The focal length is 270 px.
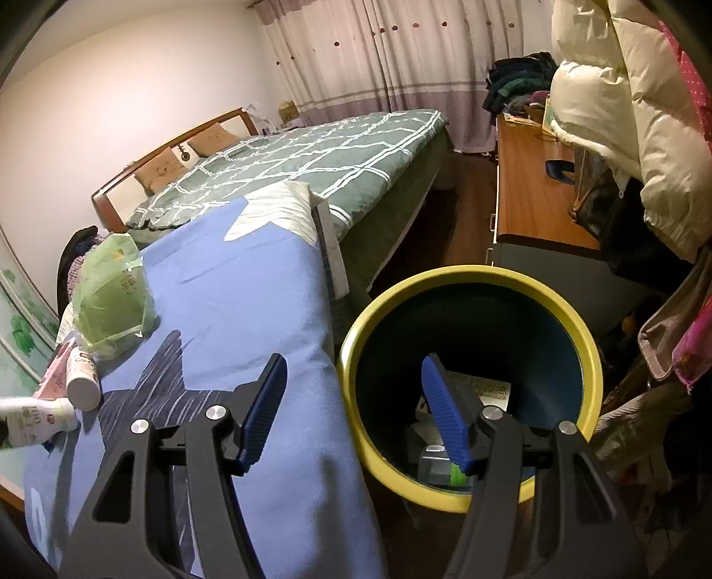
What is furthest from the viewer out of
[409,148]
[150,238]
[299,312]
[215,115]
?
[215,115]

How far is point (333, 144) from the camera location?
1355mm

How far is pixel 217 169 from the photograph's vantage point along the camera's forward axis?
1.868 m

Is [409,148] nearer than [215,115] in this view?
Yes

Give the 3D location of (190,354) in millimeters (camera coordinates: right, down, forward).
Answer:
(-143, 55, 205)

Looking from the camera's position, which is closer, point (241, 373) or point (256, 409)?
point (256, 409)

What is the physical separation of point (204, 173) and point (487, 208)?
2189 millimetres

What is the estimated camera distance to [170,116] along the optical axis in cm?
176.8

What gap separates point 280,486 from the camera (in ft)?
0.390

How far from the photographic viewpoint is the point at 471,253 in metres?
1.448

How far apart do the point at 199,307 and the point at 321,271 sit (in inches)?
5.25

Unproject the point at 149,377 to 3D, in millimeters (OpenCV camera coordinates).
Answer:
(-191, 80, 195)

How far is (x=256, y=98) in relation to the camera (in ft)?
8.283

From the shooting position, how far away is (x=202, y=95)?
1.953 meters

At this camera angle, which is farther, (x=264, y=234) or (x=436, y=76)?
(x=436, y=76)

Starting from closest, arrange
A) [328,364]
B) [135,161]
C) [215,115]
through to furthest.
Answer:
[328,364] → [135,161] → [215,115]

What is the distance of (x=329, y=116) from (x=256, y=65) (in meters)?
1.215

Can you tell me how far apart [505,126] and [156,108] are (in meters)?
2.831

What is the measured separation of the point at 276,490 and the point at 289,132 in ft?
9.143

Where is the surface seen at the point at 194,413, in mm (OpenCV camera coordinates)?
(-114, 88, 159)

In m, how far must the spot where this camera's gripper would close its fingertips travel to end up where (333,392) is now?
0.045

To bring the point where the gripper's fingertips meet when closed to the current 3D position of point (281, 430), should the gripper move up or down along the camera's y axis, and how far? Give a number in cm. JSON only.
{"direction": "down", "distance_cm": 4.6}

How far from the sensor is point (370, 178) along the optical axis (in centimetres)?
86.9

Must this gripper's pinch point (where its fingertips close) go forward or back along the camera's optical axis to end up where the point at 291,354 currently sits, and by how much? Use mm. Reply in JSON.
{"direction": "forward", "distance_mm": 54}

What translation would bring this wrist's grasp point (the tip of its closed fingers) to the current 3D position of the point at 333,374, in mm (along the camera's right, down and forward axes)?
(-14, 18, 46)

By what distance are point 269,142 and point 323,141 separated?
97.2cm

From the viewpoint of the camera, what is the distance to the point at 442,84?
1970 millimetres
